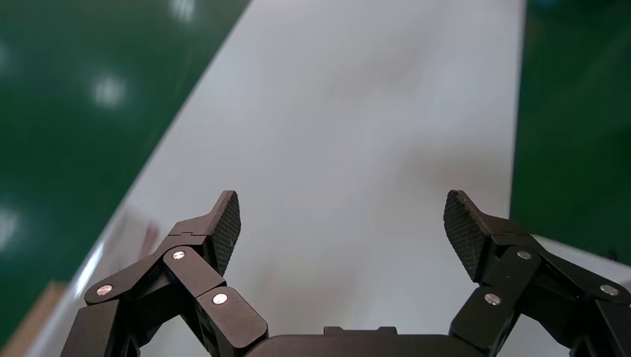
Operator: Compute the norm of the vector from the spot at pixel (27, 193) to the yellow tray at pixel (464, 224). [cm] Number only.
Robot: Not in the image.
Operator: What's the z-distance of the spot at pixel (430, 56) from the camera (cm)? Number only.
Robot: 58.2
Operator: I need to know if the spot at pixel (330, 171) is closer than 30 cm to the camera.
Robot: No.
Operator: Tell me the distance from the viewpoint to the table at pixel (343, 223). [cm] Number only.
Robot: 46.3
